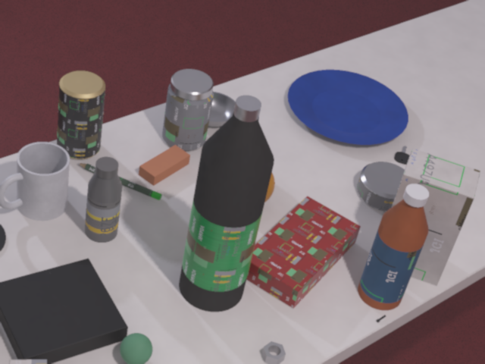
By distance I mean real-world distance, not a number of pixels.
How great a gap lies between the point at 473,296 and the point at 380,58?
0.708 m

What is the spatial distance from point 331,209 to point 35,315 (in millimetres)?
461

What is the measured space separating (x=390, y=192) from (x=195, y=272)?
37.5 cm

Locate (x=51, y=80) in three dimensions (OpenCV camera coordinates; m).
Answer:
(-0.512, -0.274, 2.597)

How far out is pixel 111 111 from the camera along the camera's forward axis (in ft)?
8.312

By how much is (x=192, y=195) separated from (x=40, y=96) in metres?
1.213

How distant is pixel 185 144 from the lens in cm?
149.5

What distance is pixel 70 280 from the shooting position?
48.74 inches

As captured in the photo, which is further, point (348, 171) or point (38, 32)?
point (38, 32)

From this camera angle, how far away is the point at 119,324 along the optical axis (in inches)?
47.07

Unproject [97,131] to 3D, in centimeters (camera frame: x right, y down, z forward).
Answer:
(-21.6, -7.5, 143.5)

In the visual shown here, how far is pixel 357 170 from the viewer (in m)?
1.544

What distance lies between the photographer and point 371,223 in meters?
1.454

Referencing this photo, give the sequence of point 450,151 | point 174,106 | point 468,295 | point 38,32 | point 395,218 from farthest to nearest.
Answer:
point 38,32, point 468,295, point 450,151, point 174,106, point 395,218

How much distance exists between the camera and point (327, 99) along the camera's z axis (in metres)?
1.672

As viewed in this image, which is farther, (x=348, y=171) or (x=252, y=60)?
(x=252, y=60)

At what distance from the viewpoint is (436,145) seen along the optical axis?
1630 mm
